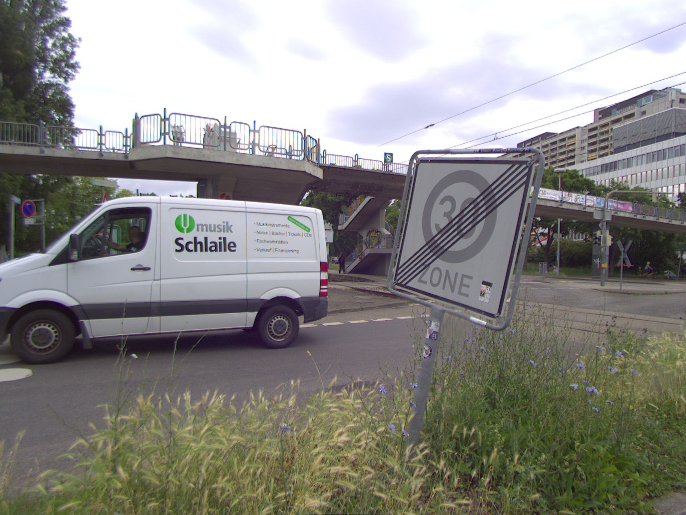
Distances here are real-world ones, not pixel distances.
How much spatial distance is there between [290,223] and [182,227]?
1.74 metres

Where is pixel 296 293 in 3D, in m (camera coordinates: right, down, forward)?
(-0.79, 0.59, 7.14)

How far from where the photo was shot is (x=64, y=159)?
63.0 feet

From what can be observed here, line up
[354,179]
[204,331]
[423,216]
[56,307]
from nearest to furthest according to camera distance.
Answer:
[423,216]
[56,307]
[204,331]
[354,179]

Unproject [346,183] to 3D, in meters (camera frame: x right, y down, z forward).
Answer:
(0.21, -4.27, 25.26)

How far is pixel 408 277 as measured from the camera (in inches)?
104

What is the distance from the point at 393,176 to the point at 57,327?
69.8 feet

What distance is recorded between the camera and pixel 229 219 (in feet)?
22.0

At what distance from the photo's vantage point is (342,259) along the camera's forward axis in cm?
3455

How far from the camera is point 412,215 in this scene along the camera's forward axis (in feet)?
8.76

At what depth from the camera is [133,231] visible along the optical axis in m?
6.31

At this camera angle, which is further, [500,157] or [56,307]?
[56,307]

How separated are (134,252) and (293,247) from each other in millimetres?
2402

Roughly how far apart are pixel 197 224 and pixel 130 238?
953 millimetres

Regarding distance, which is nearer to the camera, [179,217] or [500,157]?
[500,157]

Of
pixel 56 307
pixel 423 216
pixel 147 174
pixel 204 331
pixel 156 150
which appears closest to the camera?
pixel 423 216

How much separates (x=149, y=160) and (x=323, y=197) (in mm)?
32507

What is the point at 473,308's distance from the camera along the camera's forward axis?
12.5 meters

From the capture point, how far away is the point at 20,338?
17.9 feet

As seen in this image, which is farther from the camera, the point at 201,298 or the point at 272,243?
the point at 272,243

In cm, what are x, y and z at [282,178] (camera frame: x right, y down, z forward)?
(-218, -276, 1531)

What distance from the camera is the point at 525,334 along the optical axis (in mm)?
8218

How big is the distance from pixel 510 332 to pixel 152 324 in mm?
6396
